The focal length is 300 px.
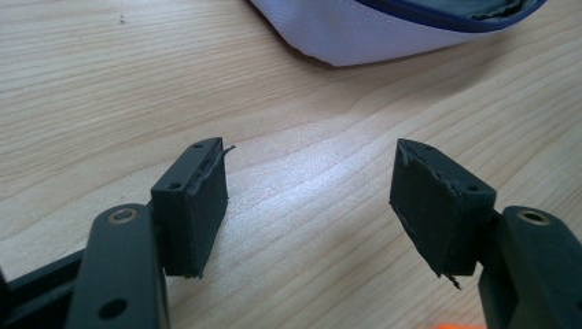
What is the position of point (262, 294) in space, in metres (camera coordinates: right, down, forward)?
(-0.009, 0.043, 0.098)

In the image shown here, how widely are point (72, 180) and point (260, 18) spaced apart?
0.122 meters

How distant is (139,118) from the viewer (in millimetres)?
118

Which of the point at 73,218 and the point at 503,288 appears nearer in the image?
the point at 503,288

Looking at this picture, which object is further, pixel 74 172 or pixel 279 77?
pixel 279 77

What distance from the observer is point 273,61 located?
151mm

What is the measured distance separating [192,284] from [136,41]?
111 mm

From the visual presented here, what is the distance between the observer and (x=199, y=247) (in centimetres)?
7.1

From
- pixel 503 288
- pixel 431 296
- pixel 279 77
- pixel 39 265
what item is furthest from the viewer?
pixel 279 77

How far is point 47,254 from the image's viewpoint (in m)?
0.089

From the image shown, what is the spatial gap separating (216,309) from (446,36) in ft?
0.529

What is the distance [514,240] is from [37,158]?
14.0 centimetres

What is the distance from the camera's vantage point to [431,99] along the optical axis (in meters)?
0.166

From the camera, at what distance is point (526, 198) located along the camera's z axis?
147mm

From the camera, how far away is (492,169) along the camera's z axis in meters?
0.151

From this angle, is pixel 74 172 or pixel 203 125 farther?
pixel 203 125

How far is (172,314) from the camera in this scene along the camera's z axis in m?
0.089

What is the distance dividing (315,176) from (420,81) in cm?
9.6

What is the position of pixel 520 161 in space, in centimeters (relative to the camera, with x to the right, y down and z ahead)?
(12.5, -0.1, 15.9)

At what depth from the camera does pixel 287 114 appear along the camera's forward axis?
0.137 meters

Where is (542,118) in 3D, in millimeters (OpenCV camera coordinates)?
(157, -28, 183)

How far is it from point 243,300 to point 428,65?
0.168m

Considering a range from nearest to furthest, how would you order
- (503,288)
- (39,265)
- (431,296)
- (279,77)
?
(503,288), (39,265), (431,296), (279,77)
